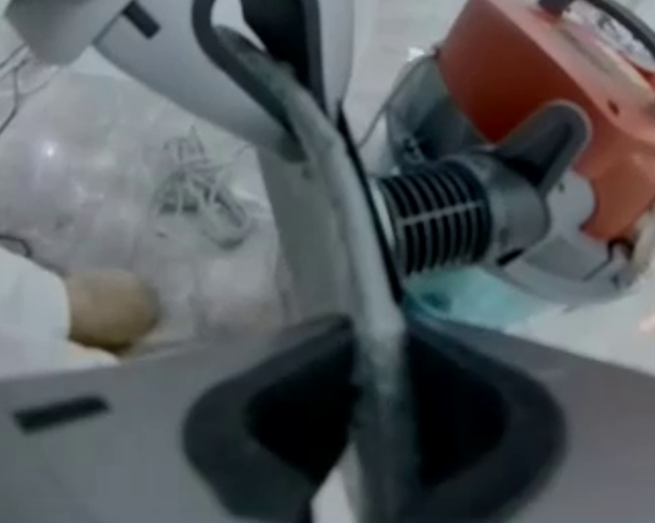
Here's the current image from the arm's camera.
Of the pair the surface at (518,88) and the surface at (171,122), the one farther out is the surface at (171,122).
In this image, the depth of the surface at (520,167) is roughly 126 mm.
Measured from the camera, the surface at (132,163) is 543 mm away.
